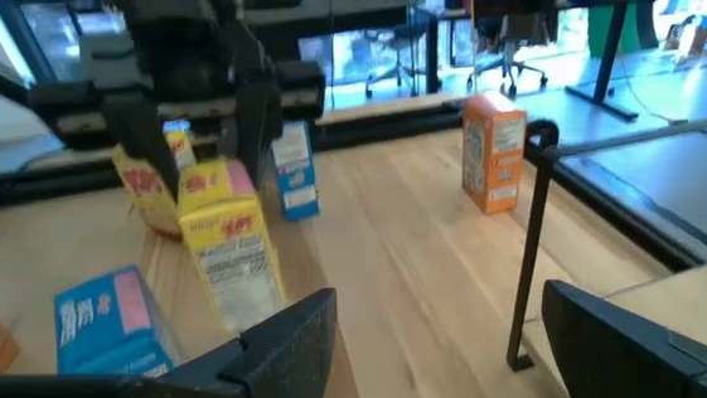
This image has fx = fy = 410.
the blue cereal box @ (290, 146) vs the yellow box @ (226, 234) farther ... blue cereal box
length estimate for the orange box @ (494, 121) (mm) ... 136
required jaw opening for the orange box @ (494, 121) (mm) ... 70
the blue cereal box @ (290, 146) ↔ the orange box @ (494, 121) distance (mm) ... 218
